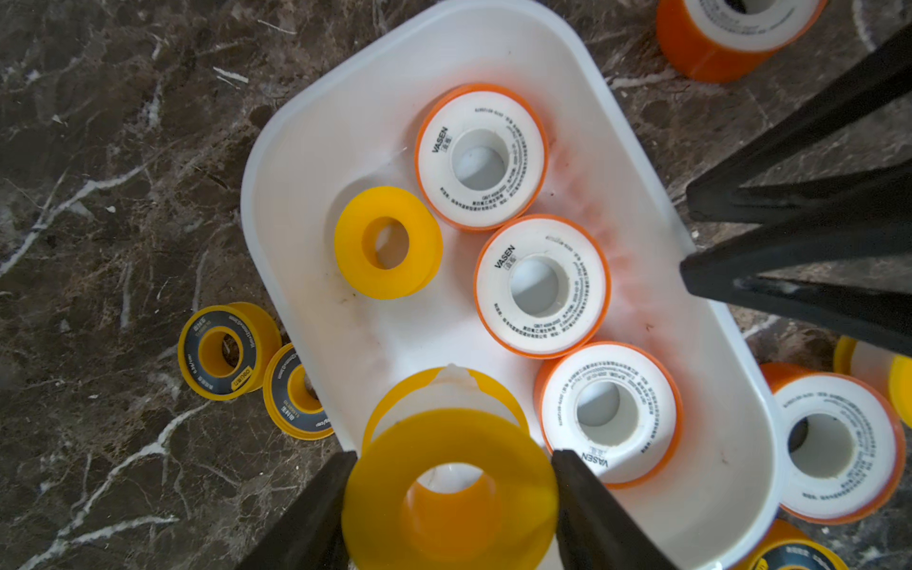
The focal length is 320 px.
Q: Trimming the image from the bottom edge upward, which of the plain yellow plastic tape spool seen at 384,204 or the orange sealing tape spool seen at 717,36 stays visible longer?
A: the orange sealing tape spool
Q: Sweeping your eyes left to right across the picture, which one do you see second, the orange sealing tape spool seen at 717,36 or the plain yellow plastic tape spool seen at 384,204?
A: the orange sealing tape spool
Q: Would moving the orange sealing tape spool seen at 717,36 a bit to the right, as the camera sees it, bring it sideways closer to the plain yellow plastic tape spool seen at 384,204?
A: no
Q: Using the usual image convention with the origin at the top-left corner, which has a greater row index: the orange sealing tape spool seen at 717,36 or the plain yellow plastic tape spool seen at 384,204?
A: the plain yellow plastic tape spool
